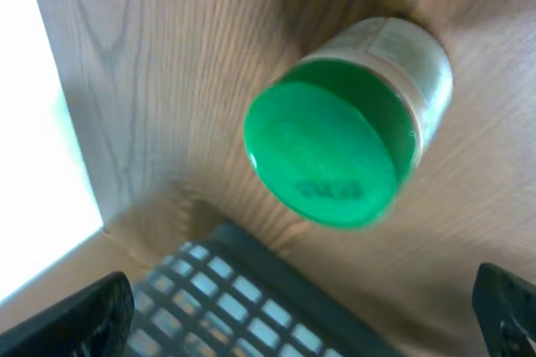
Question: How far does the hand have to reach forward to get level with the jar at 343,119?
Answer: 37 millimeters

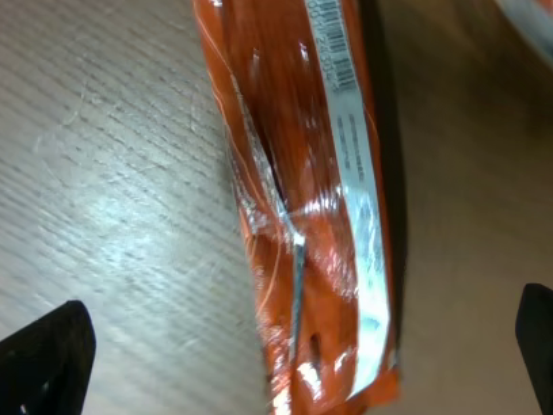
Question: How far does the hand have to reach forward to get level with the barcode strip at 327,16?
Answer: 50 millimeters

